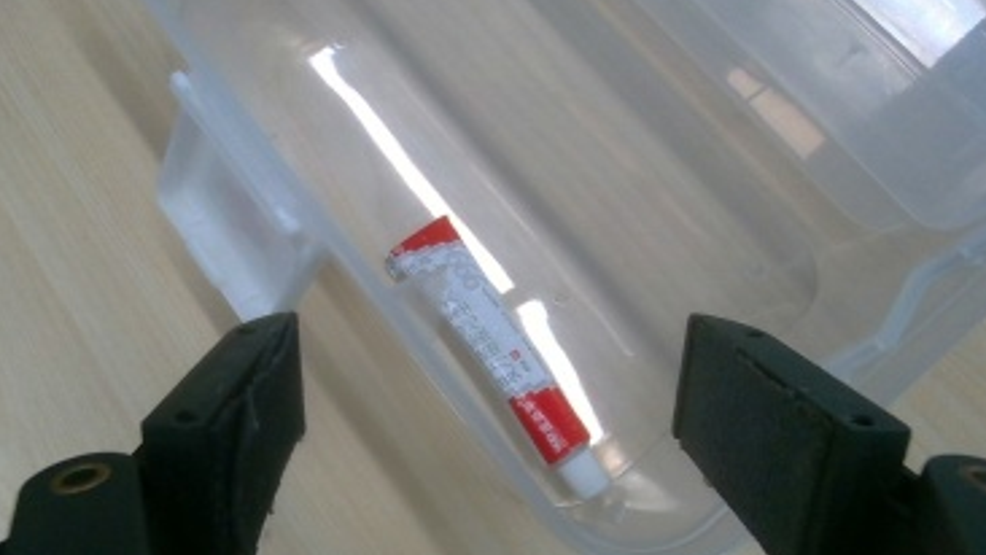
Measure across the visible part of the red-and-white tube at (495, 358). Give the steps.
Actual size ≈ 12.5 cm
Opposite edges: (413, 235), (587, 497)
Apparent size = √((587 − 413)² + (497 − 235)²) = 315 px
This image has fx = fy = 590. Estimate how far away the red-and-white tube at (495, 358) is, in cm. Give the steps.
Depth = focal length × actual size ÷ apparent size = 590 × 12.5 ÷ 315 = 23.4 cm
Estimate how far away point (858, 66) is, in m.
0.28
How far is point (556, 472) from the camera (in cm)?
22.2
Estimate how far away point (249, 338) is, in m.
0.09
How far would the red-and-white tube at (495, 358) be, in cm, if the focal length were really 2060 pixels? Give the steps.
Depth = focal length × actual size ÷ apparent size = 2060 × 12.5 ÷ 315 = 81.7 cm
